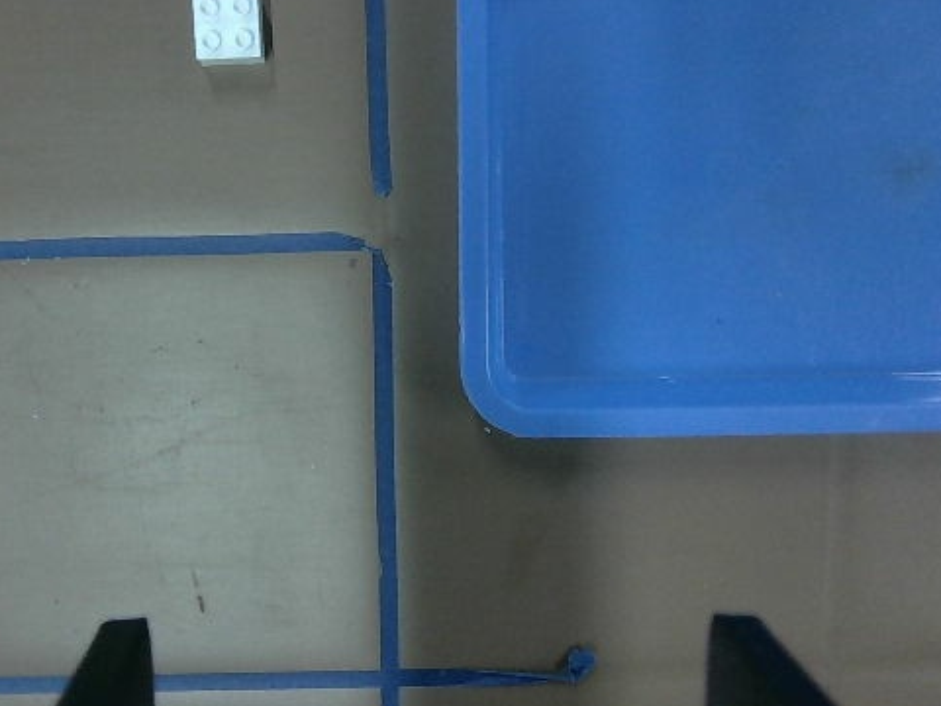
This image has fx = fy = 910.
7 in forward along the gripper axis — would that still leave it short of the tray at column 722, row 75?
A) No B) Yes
B

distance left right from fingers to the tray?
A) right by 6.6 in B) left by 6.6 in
A

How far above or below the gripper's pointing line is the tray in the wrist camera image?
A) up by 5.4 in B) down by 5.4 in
A

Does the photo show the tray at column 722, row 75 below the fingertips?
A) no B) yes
A

